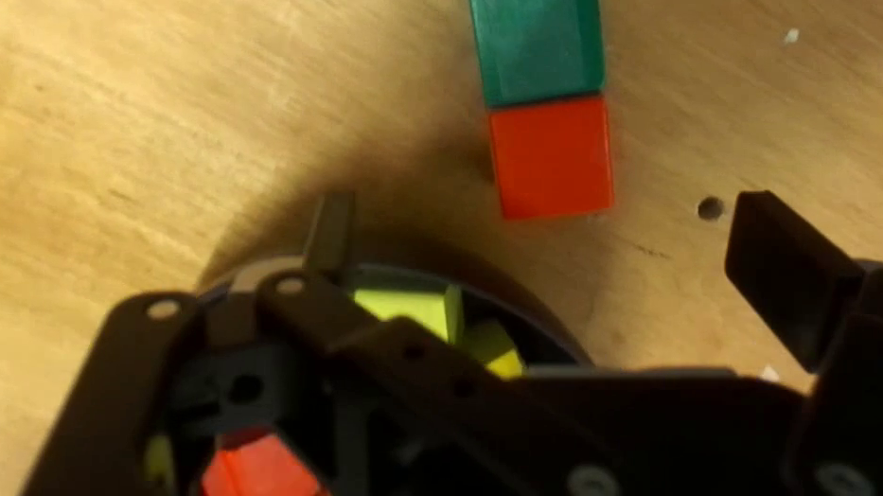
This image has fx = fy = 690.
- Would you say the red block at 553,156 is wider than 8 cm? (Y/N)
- N
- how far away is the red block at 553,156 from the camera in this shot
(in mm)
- About 216 mm from the camera.
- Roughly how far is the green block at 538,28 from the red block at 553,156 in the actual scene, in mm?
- Around 40 mm.
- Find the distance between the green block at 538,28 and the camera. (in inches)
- Close to 8 in.
